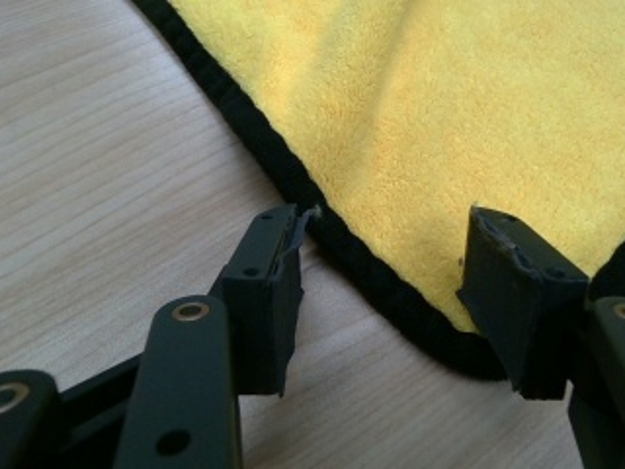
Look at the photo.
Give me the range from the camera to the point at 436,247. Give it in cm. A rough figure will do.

11 cm

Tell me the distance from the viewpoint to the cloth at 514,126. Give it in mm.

135 mm

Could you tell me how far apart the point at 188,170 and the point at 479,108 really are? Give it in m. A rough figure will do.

0.10 m

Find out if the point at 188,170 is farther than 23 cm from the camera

nope

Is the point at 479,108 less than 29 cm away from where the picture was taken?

yep

